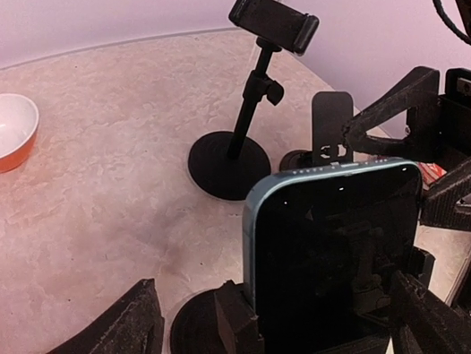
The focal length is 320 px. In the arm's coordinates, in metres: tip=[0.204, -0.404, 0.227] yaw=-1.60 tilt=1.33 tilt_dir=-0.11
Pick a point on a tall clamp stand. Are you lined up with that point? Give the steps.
Tall clamp stand: at (227, 161)
Going straight down, the gripper lands at: (275, 296)
Offset right in the picture ≈ 0.004 m
Offset up in the picture ≈ 0.258 m
Picture right, in the arm's axes = (cos(yaw), sin(yaw)) = (cos(-1.60), sin(-1.60)) = (-0.029, -1.000)
Picture up, in the arm's axes = (-sin(yaw), cos(yaw)) = (1.000, -0.029)
Move = offset right × picture right + offset up × picture up = 0.004 × (-0.029, -1.000) + 0.258 × (1.000, -0.029) = (0.258, -0.011) m
Goal = tip + move = (0.204, -0.404) + (0.258, -0.011) = (0.462, -0.415) m
Distance to move = √(0.258² + (-0.011)²) = 0.258 m
Lined up (within 0.02 m)? 0.258 ≥ 0.02, so no
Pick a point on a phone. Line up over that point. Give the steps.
Phone: at (312, 220)
Going straight down, the gripper lands at: (275, 296)
Offset right in the picture ≈ 0.002 m
Offset up in the picture ≈ 0.012 m
Picture right, in the arm's axes = (cos(yaw), sin(yaw)) = (cos(-1.60), sin(-1.60)) = (-0.029, -1.000)
Picture up, in the arm's axes = (-sin(yaw), cos(yaw)) = (1.000, -0.029)
Move = offset right × picture right + offset up × picture up = 0.002 × (-0.029, -1.000) + 0.012 × (1.000, -0.029) = (0.012, -0.002) m
Goal = tip + move = (0.204, -0.404) + (0.012, -0.002) = (0.216, -0.406) m
Distance to move = √(0.012² + (-0.002)²) = 0.012 m
Already lined up (within 0.02 m)? 0.012 < 0.02, so yes
